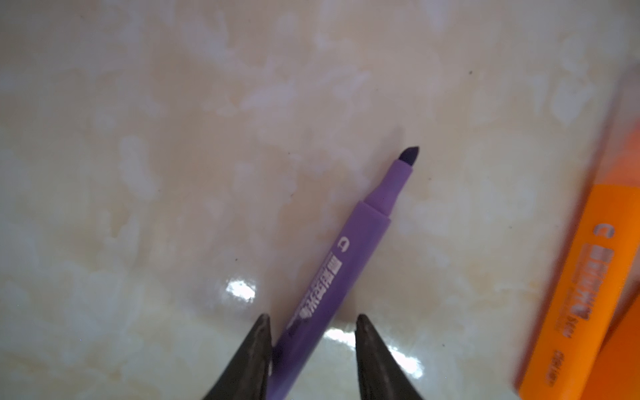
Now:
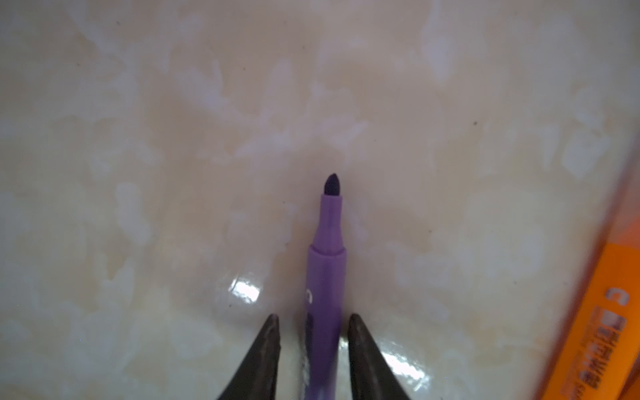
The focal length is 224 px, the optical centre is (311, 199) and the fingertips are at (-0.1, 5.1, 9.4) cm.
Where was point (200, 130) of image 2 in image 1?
[205, 82]
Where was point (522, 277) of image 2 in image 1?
[517, 222]
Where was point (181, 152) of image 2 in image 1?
[185, 104]
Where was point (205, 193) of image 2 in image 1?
[210, 145]
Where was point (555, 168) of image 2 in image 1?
[545, 115]
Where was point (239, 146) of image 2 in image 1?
[244, 97]
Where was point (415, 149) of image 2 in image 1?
[414, 98]
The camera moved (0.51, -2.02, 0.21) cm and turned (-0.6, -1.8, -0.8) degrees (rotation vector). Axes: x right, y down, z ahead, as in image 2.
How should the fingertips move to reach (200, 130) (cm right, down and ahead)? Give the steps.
In image 1: (205, 82)
Lens distortion: small
Without the rotation = (205, 82) rotated by (0.6, 1.8, 0.8) degrees = (215, 79)
Shift in y = 79 − 130 = -51 px
Pixels from centre = 79 − 199 = -120 px
Depth = (focal length × move down − pixels from centre × move ahead) / shift = (224 × (-2.02) − (-120) × 0.21) / (-51) = (-452.48 − (-25.2)) / (-51) = -427.28 / (-51) = 8.4 cm
Right of the camera ≈ -4.1 cm
Down from the camera ≈ -2.4 cm
Offset = (right, down, depth) − fingertips = (-4.1, -2.4, 8.4) − (-0.1, 5.1, 9.4) = (-4.0, -7.5, -1.0) cm
Would closing now pinch that exact spot? no
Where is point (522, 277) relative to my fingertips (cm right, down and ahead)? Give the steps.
In image 1: (517, 222)
Lens distortion: small
Without the rotation = (517, 222) rotated by (0.6, 1.8, 0.8) degrees = (530, 223)
Shift in y = 223 − 277 = -54 px
Pixels from centre = 223 − 199 = 24 px
Depth = (focal length × move down − pixels from centre × move ahead) / shift = (224 × (-2.02) − 24 × 0.21) / (-54) = (-452.48 − 5.04) / (-54) = -457.52 / (-54) = 8.5 cm
Right of the camera = (x − centre x) × depth / focal length = (522 − 311) × 8.5 / 224 = 8.0 cm
Down from the camera = (y − centre y) × depth / focal length = (277 − 199) × 8.5 / 224 = 3.0 cm
Offset = (right, down, depth) − fingertips = (8.0, 3.0, 8.5) − (-0.1, 5.1, 9.4) = (8.1, -2.1, -0.9) cm
Would closing now pinch that exact spot? no
